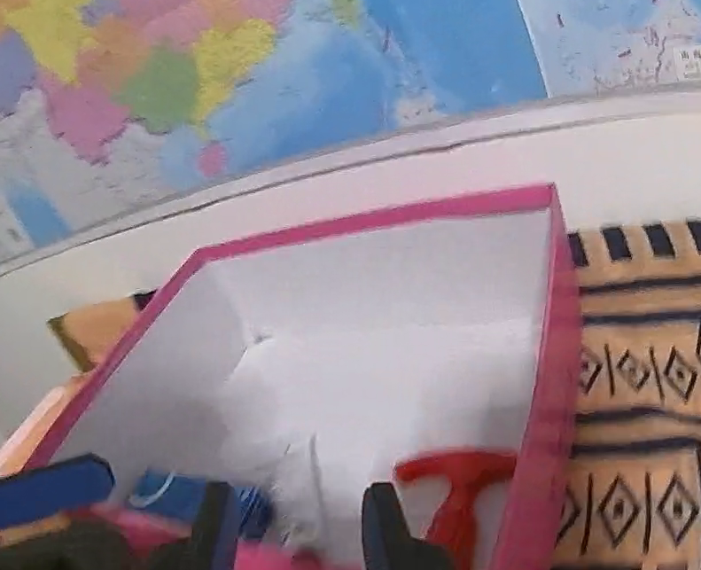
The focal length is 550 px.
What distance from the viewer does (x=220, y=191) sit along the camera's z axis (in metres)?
0.467

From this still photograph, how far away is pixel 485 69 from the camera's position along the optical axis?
1.063ft

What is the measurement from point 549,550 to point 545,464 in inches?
2.32

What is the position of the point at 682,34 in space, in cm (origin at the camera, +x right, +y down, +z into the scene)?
(19.9, -15.6, 25.6)

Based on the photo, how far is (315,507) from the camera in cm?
30.3

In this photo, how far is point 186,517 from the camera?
30.7cm

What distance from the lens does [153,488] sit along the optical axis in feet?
1.116

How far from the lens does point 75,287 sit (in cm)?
65.3

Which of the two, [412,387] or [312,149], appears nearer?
[412,387]

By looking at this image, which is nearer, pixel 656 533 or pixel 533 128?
pixel 656 533

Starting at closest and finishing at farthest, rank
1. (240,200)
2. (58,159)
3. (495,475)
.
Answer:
(495,475) → (240,200) → (58,159)

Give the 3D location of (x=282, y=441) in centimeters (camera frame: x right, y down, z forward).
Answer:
(-4.8, 10.9, 37.1)

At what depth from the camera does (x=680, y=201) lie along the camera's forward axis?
316 millimetres

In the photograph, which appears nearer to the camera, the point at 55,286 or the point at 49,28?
the point at 49,28

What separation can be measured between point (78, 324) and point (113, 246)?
0.128m

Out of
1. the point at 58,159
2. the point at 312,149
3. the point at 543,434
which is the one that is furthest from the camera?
the point at 58,159

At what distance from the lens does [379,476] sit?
312 mm

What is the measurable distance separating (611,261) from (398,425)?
176 millimetres

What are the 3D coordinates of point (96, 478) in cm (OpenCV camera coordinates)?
(-8.9, 6.6, 16.7)

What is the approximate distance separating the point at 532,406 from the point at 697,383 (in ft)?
0.582

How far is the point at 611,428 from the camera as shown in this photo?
281 millimetres

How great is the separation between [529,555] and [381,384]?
211 mm

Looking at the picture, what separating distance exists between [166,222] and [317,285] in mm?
194
